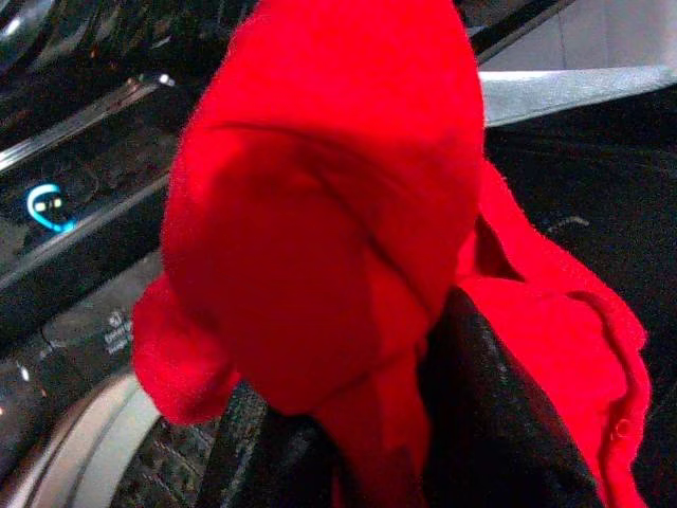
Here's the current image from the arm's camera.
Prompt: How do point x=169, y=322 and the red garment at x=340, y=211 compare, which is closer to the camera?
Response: red garment at x=340, y=211

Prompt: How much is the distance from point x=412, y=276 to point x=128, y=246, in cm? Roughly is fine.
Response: 30

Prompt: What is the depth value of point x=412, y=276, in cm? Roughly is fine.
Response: 6

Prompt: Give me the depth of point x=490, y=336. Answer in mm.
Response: 69

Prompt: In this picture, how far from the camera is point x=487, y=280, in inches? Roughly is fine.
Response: 4

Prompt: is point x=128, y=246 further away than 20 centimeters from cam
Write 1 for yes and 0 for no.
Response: 1

